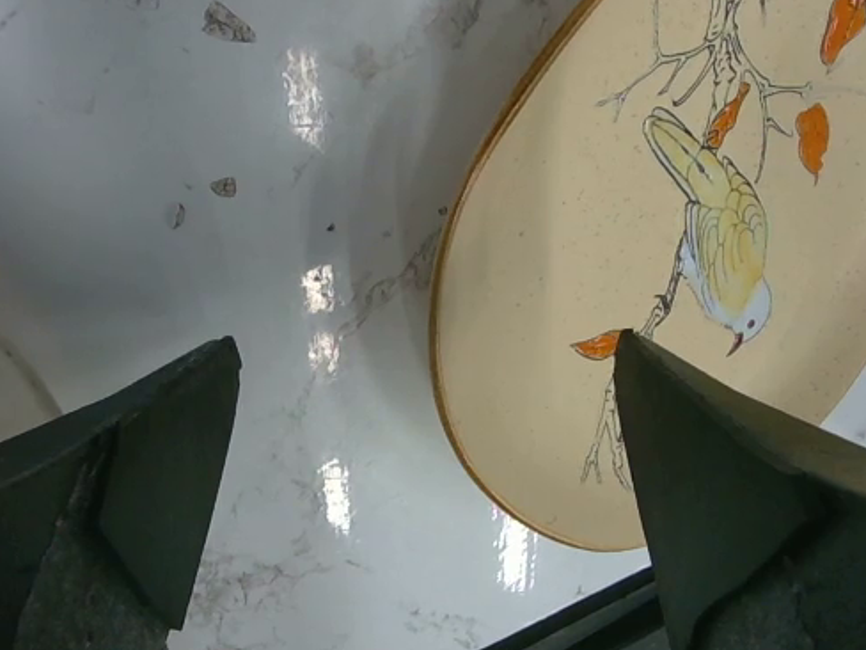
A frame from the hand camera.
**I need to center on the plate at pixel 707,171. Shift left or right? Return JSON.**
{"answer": "right"}

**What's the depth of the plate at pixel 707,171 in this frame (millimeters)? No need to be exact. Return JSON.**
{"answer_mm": 211}

